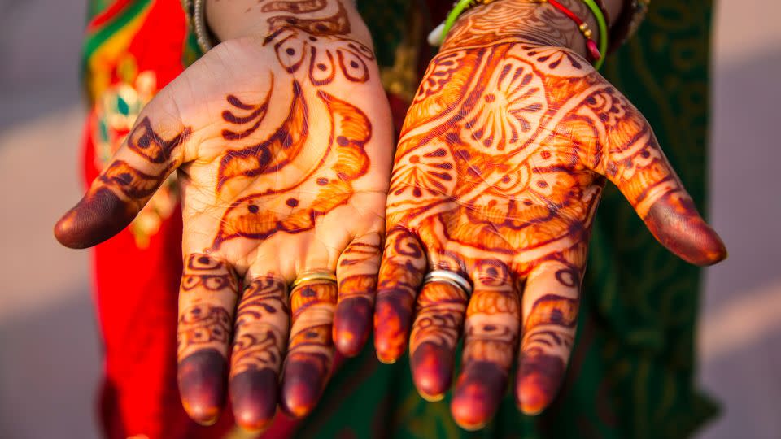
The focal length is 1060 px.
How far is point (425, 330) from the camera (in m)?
0.41
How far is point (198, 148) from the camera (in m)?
0.45
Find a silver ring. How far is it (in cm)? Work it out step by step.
Pixel: (449, 280)
Opposite edges: (426, 274), (471, 286)
Size in the image = sqrt((471 - 426)^2 + (286 - 274)^2) = 47 px
Physical size ≈ 1.9 cm
Distance from the camera = focal length * physical size / size in the image = 1060 * 1.9 / 47 = 42.9 cm
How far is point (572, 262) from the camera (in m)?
0.44
